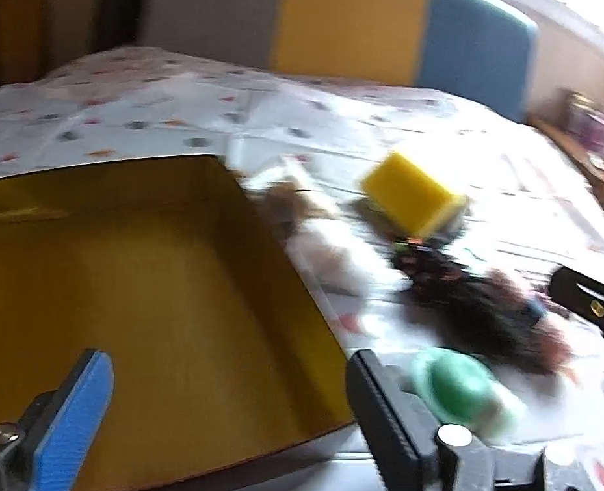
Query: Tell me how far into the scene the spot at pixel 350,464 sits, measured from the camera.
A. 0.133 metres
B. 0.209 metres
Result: B.
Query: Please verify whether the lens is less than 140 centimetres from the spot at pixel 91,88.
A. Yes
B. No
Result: A.
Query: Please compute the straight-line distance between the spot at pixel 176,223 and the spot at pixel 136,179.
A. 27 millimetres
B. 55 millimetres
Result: B.
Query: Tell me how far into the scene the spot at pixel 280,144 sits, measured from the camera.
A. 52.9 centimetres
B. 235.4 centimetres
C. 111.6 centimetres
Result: A.
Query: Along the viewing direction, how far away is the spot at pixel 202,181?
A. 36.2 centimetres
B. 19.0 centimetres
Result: A.
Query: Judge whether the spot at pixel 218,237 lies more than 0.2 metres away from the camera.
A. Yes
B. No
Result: A.
